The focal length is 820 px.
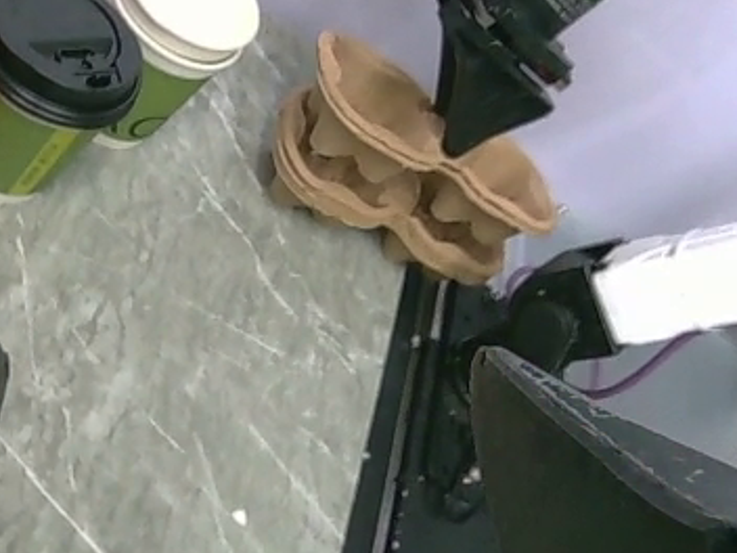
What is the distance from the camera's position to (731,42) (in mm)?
743

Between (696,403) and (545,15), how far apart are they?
0.526m

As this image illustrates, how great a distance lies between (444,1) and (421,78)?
30.1cm

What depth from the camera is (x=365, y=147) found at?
534 millimetres

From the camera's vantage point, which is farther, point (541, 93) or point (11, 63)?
point (541, 93)

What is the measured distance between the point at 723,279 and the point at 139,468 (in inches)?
13.89

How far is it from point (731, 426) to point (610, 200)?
267 millimetres

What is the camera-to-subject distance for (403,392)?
611 millimetres

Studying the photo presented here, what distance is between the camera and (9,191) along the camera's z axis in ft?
1.470

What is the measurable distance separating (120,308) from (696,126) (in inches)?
22.85

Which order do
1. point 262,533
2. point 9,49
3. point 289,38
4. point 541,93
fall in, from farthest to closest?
point 289,38
point 541,93
point 262,533
point 9,49

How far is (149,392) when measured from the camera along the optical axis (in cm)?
47.2

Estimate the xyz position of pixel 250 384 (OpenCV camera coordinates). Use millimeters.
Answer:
(-76, 69, 523)

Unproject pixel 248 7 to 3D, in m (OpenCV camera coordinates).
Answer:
(-0.073, -0.162, 0.487)

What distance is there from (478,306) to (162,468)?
0.329 metres

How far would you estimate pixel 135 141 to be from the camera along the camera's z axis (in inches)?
21.02

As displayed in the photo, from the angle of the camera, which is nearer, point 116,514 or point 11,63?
point 11,63

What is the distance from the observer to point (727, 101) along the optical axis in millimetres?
785

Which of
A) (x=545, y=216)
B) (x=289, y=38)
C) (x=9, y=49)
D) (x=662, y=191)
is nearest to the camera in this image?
(x=9, y=49)

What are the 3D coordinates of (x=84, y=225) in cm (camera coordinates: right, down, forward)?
(-17.7, -3.2, 49.4)

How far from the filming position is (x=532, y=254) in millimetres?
803

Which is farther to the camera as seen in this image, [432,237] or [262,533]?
[432,237]

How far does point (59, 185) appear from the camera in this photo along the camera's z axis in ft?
1.625
